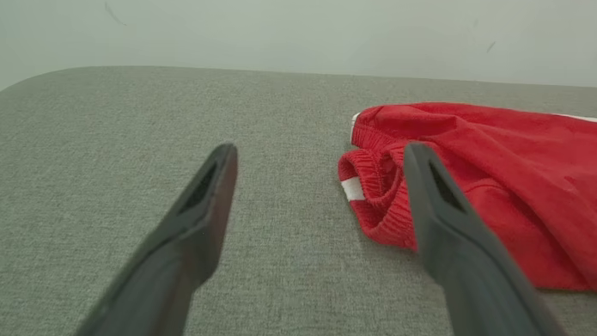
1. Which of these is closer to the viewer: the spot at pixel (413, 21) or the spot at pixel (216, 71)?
The spot at pixel (216, 71) is closest.
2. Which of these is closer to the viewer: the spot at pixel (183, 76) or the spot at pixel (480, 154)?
The spot at pixel (480, 154) is closest.
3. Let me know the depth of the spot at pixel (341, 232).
It's roughly 249 millimetres from the lens.
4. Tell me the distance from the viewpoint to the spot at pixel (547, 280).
That's 213 millimetres.
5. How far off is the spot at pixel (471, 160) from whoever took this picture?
The spot at pixel (471, 160) sits about 229 millimetres away.
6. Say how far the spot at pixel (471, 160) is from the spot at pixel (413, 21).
About 410 millimetres.
